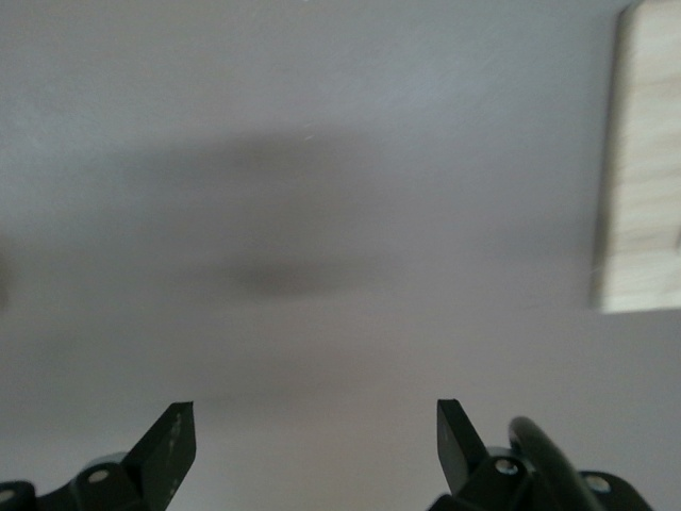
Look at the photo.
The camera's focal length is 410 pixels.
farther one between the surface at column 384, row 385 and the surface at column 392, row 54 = The surface at column 384, row 385
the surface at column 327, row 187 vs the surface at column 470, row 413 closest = The surface at column 327, row 187
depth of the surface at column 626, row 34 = 0.294 m
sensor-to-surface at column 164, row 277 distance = 0.360 m
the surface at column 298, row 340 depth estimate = 0.378 m
